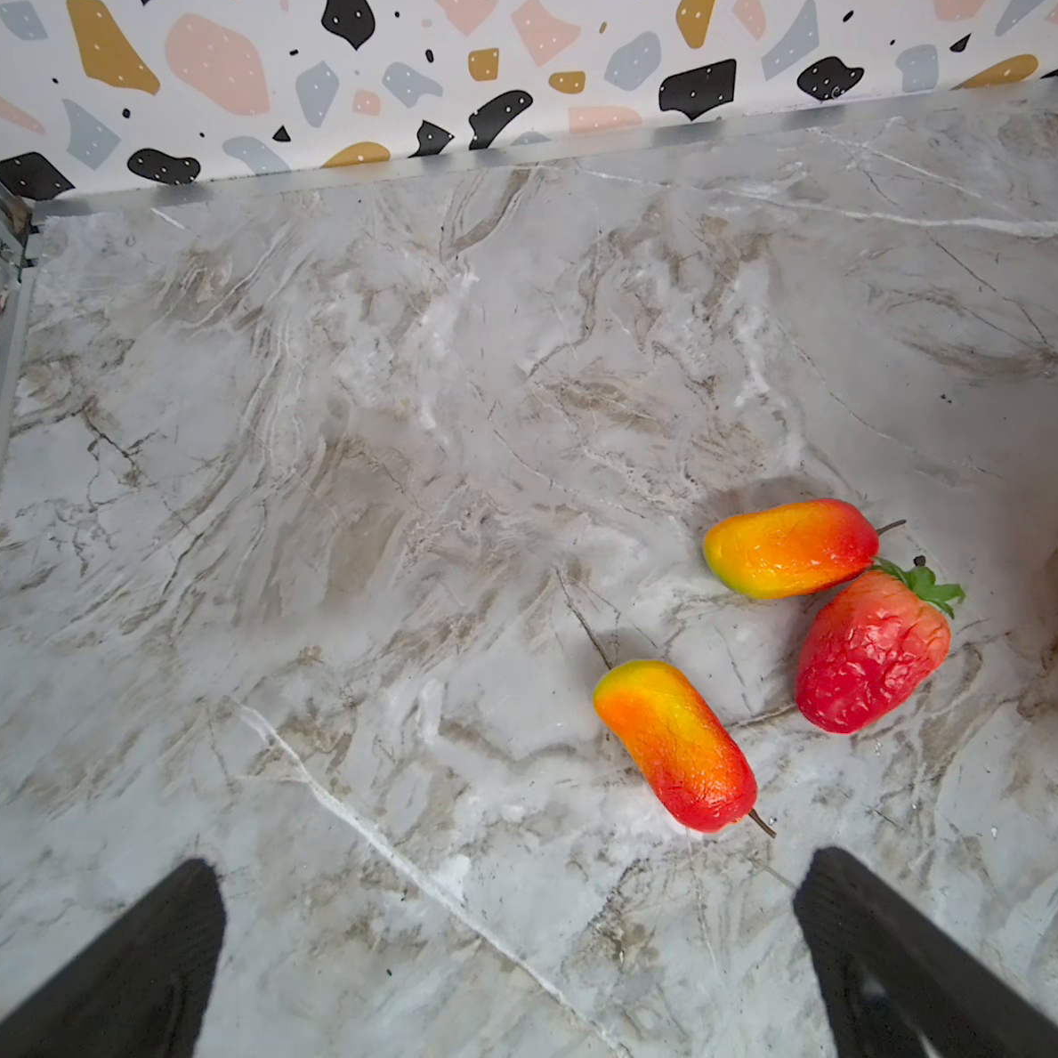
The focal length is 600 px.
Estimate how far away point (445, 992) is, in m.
0.269
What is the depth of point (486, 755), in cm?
30.1
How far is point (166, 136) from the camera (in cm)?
42.3
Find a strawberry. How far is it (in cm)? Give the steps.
Pixel: (879, 633)
Endpoints: (803, 714), (936, 581)
Span in the image = √((936 − 803)² + (714 − 581)²) = 188 px
True span ≈ 8.4 cm
Depth = focal length × true span / span in the image = 600 × 8.4 / 188 = 26.8 cm
